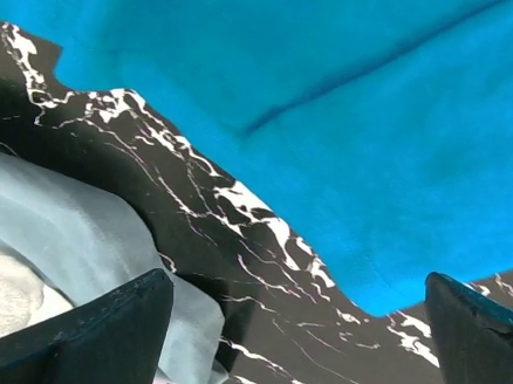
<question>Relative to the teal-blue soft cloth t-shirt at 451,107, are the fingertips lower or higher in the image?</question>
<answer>Lower.</answer>
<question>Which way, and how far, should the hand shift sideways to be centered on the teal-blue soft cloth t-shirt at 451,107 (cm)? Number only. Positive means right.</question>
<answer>5.2</answer>
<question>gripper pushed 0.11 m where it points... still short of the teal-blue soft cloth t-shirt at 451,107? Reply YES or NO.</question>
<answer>NO.</answer>
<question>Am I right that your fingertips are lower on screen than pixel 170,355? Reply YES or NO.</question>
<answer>NO.</answer>
